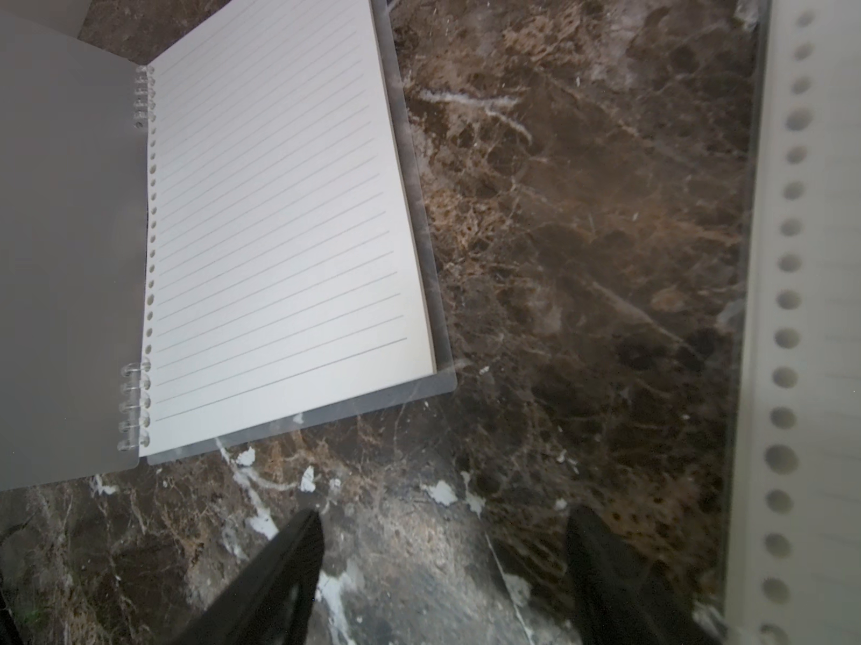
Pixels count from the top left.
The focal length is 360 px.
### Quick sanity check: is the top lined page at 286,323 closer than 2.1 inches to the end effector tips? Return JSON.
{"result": false}

